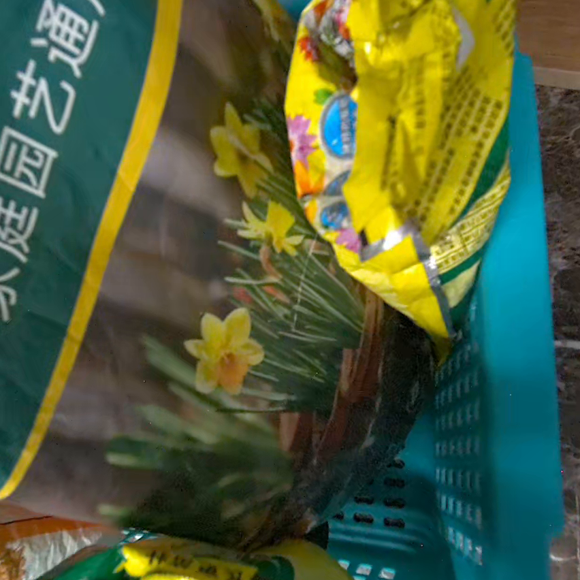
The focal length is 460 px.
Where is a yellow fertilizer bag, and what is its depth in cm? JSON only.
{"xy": [404, 56], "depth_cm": 9.3}
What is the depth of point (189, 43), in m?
0.111
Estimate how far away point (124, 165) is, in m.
0.106
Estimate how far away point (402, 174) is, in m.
0.082
